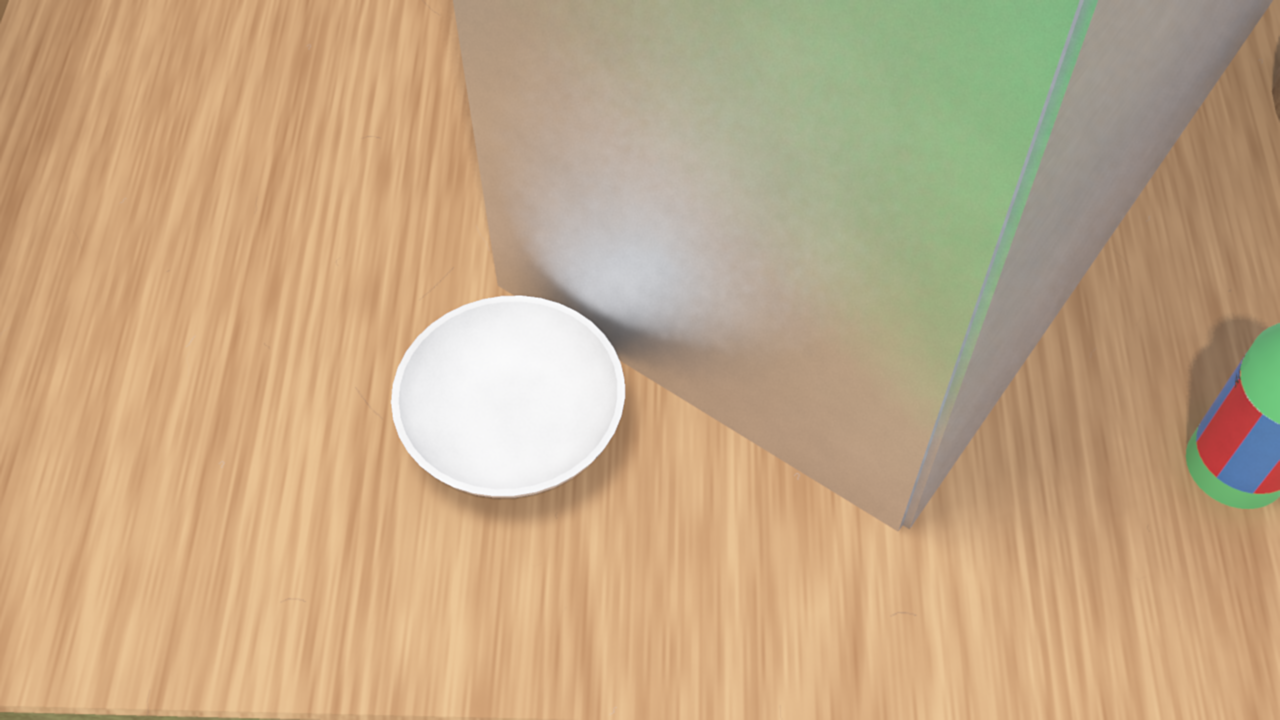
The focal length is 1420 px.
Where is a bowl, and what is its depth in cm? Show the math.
Pixel: (508, 396)
Edge pixels: (392, 397), (623, 397)
Span in pixels = 623 - 392 = 231 px
True span ≈ 10.3 cm
Distance from the camera = focal length * true span / span in pixels = 1420 * 10.3 / 231 = 63.3 cm
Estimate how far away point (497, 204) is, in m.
0.636
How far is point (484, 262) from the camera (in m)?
0.704
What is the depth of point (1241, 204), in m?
0.721
